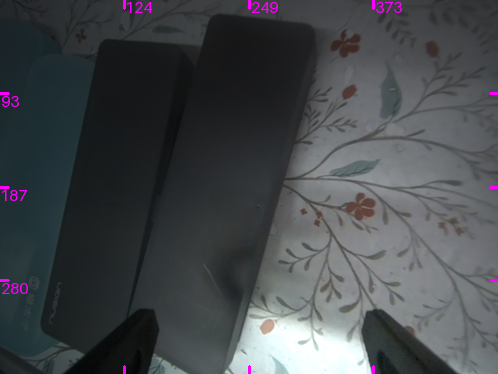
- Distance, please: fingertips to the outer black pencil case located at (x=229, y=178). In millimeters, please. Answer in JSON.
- {"answer_mm": 74}
